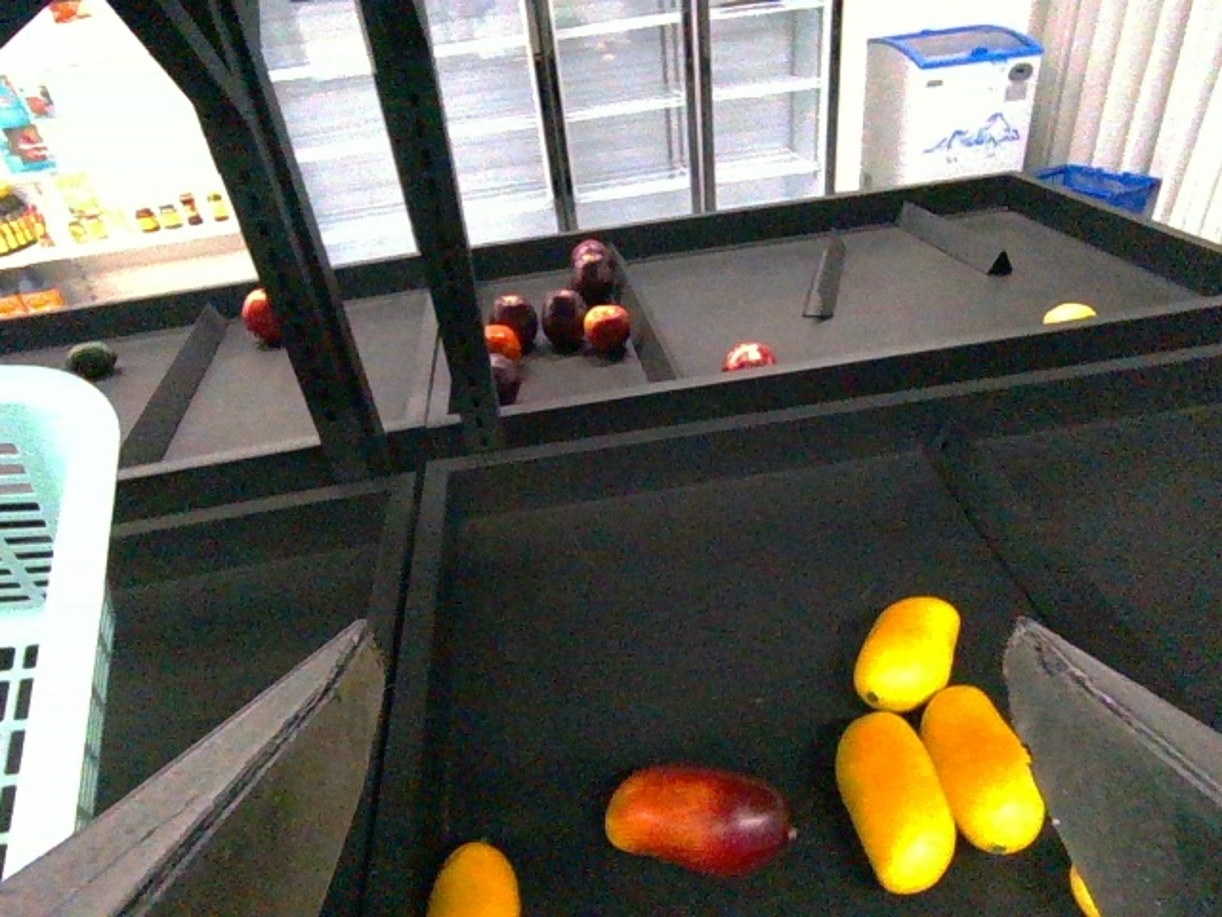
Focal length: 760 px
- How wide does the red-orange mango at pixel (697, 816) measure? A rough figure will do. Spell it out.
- Six centimetres.
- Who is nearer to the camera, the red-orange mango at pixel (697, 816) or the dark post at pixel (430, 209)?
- The red-orange mango.
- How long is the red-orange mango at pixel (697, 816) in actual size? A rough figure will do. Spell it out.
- Twelve centimetres.
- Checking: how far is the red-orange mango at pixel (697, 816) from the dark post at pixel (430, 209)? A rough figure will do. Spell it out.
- Fifty-eight centimetres.
